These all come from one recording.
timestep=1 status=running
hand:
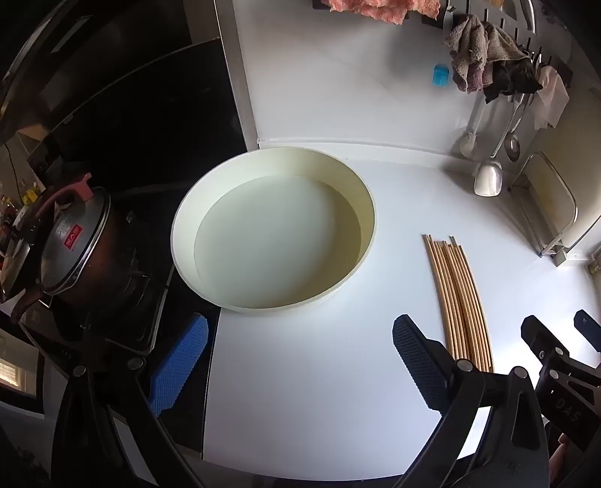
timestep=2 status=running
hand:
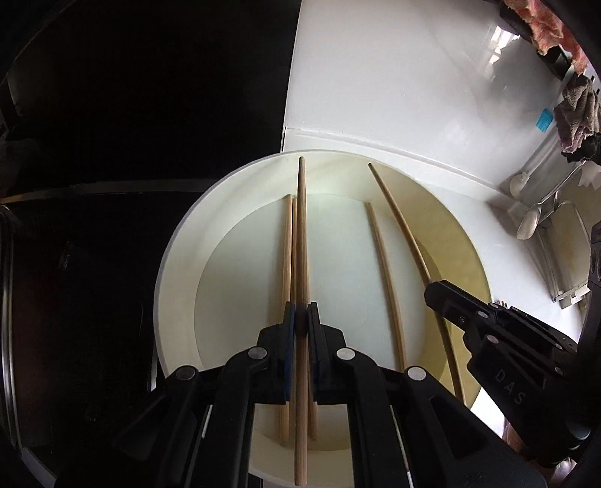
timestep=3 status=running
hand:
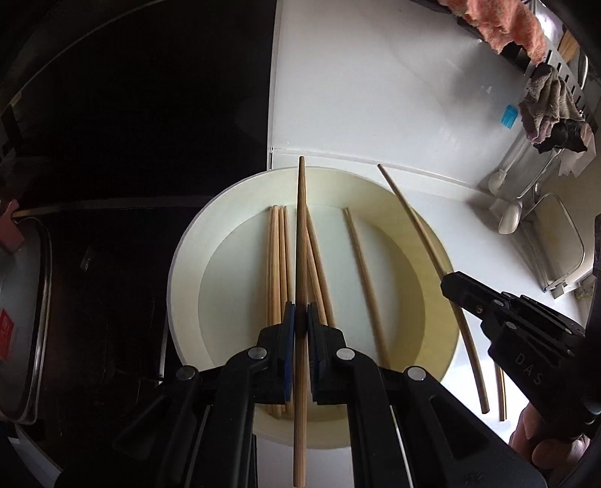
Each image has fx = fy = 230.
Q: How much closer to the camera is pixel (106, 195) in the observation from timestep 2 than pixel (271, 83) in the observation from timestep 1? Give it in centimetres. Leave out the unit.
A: 10.1
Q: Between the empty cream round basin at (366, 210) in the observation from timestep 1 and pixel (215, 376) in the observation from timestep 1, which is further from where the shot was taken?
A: empty cream round basin at (366, 210) in the observation from timestep 1
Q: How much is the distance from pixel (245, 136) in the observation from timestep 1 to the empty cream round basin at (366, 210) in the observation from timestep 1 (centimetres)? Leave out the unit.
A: 25.2
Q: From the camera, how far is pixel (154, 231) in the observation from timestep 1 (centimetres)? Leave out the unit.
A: 39.2
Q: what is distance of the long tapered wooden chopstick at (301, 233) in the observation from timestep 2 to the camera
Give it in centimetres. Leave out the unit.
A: 15.0
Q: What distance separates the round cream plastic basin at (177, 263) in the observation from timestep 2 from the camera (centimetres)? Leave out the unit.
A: 14.9
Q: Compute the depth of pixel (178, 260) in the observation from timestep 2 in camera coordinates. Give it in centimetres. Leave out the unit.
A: 15.1
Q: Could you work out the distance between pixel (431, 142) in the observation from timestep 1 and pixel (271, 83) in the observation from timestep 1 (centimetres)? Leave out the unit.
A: 35.8
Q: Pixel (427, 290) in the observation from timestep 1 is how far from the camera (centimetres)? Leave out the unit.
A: 30.5
